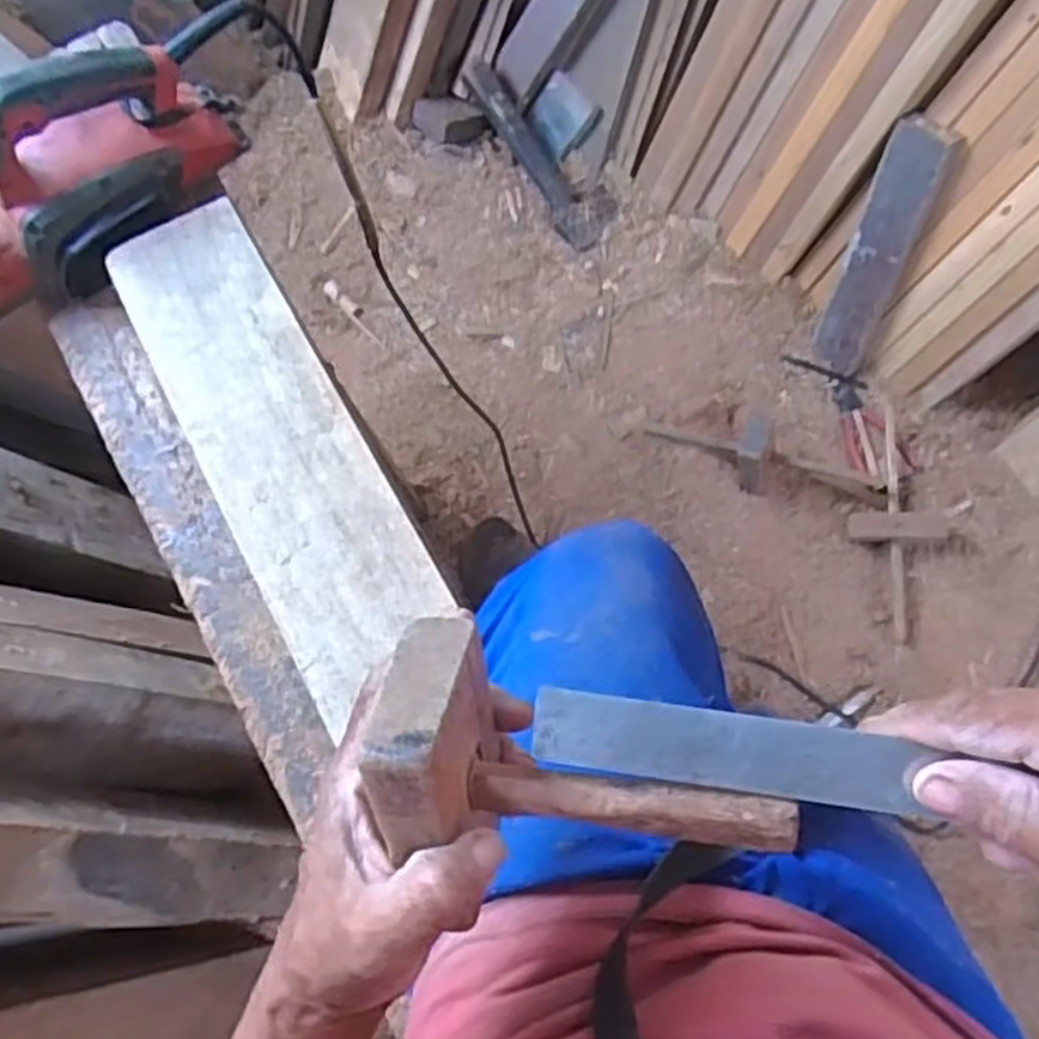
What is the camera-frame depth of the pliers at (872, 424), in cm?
137.4
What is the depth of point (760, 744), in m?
0.326
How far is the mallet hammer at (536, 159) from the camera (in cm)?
145.1
